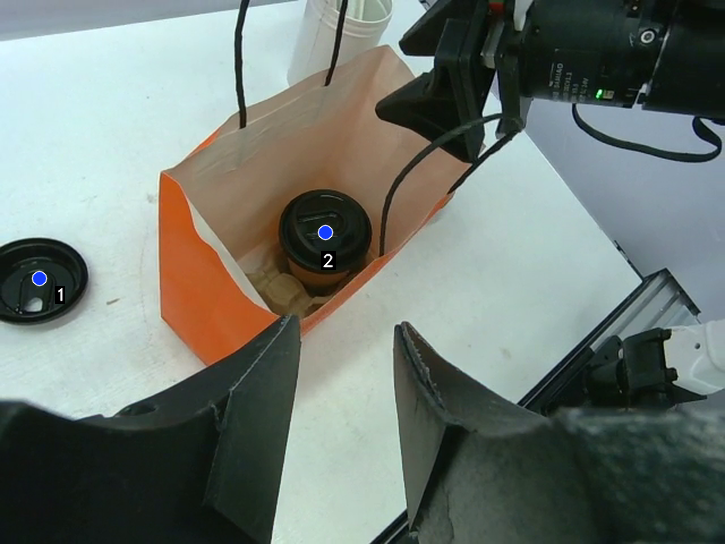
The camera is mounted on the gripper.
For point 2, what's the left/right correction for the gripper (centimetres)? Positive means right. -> -3.0
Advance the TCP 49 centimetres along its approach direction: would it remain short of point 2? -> no
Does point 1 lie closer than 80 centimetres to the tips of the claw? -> yes
